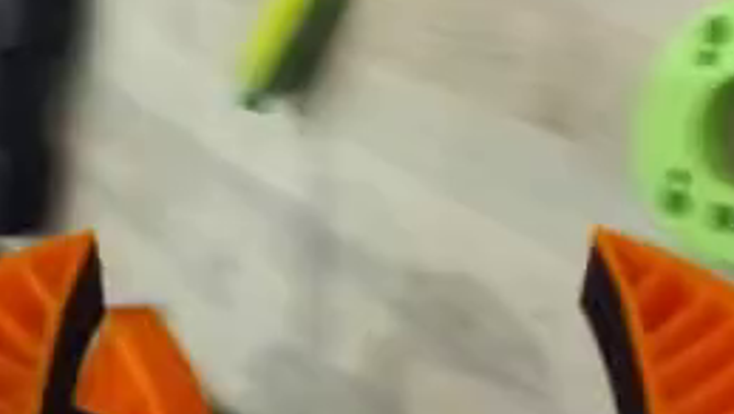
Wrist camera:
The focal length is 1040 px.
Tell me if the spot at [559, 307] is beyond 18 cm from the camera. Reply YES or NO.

YES

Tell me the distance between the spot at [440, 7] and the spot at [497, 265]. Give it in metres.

0.12 m

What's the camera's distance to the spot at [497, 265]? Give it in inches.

18 in

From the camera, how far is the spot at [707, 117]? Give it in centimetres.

35 cm

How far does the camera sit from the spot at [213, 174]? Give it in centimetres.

65 cm

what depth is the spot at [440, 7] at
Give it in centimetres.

47 cm

